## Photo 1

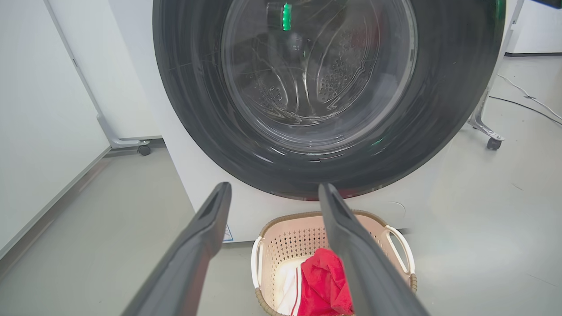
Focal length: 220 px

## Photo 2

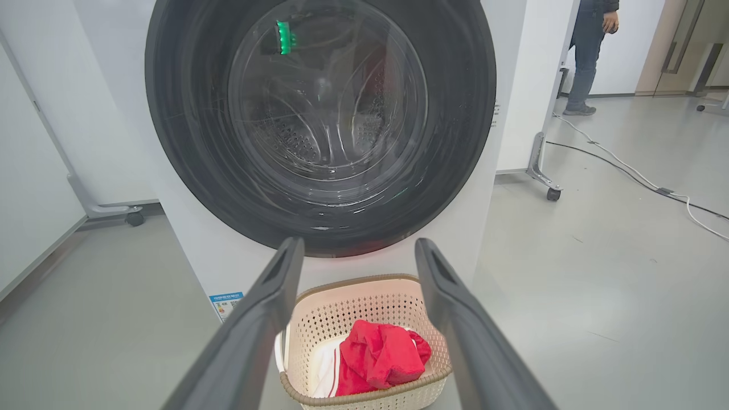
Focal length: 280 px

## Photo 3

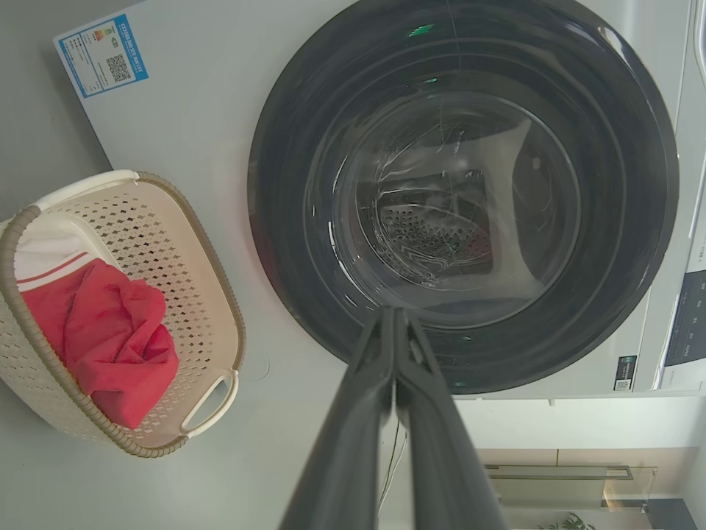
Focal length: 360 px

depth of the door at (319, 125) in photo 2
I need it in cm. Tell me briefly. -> The depth is 45.9 cm.
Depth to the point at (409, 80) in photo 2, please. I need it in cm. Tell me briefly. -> It's 42.3 cm away.
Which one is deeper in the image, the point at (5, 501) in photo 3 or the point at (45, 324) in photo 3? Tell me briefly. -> The point at (5, 501) in photo 3, I'd say.
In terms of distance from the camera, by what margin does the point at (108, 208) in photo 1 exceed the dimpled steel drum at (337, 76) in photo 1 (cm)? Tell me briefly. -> Around 38.1 cm deeper.
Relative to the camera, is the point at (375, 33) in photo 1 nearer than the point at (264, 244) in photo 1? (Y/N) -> Y
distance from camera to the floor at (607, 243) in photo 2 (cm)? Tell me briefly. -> Maybe 83.4 cm.
